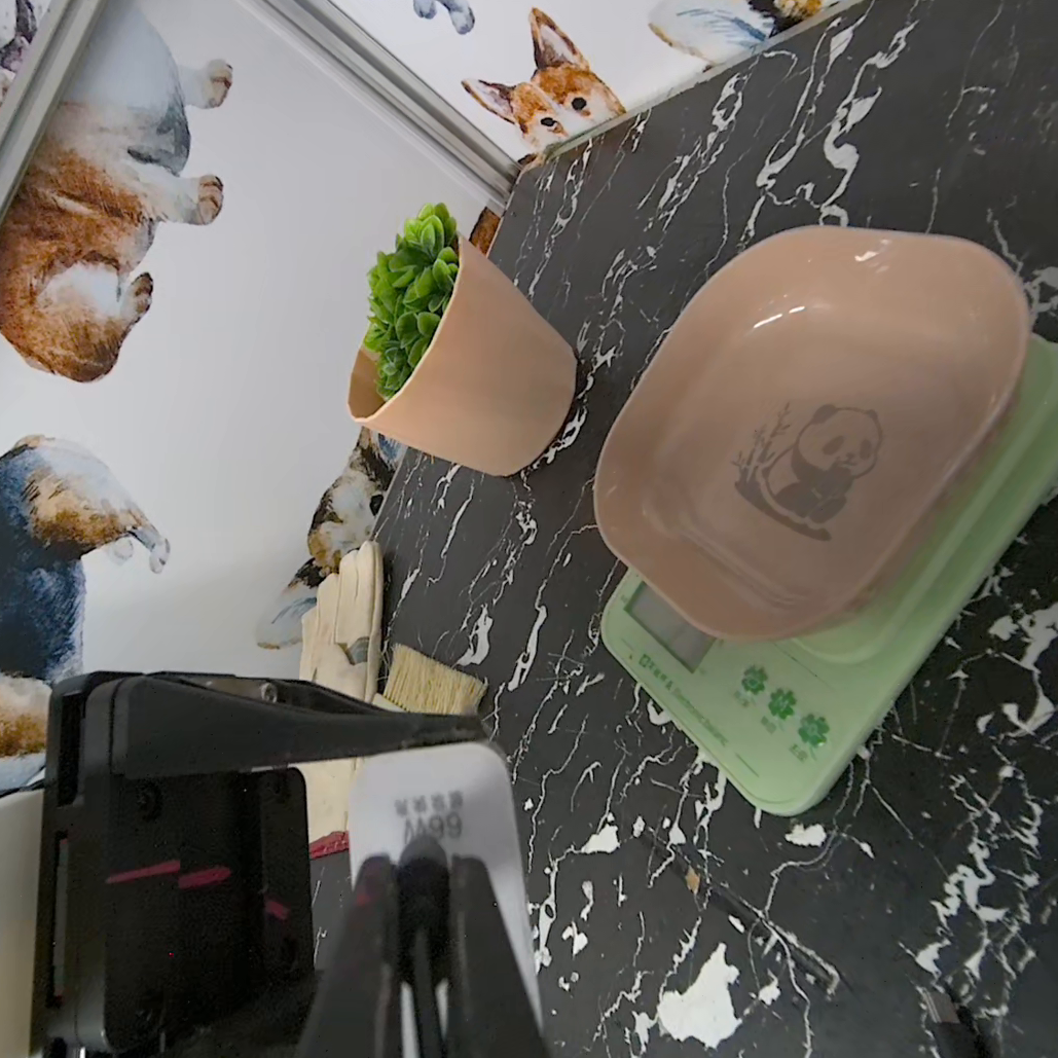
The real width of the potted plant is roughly 162 mm.
